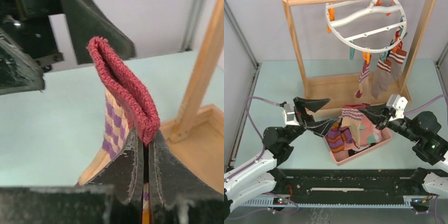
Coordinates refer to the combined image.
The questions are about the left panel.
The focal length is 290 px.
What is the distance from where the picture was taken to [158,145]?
11.2 cm

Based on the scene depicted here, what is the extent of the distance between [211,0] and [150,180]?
920 millimetres

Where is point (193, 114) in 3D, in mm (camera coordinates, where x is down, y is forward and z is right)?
(4, 594, 175)

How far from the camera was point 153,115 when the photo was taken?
0.120m

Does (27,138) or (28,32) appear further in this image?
(27,138)

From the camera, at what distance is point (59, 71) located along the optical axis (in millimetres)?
879

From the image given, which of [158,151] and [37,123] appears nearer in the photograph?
[158,151]

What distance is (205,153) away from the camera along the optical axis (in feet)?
2.032

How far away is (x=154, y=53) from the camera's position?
0.999 meters

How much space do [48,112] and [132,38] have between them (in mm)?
397

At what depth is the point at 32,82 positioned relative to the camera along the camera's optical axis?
190 millimetres

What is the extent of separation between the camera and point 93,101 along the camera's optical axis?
0.732 metres

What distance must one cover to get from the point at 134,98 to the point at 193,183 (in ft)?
0.191

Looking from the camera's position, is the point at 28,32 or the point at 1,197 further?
the point at 28,32

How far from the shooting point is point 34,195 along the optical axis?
3.5 cm

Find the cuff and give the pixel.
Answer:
[124,86]

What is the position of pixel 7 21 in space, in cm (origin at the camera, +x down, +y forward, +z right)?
(-7.9, 25.9, -9.0)

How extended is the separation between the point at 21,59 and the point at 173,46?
2.934 feet
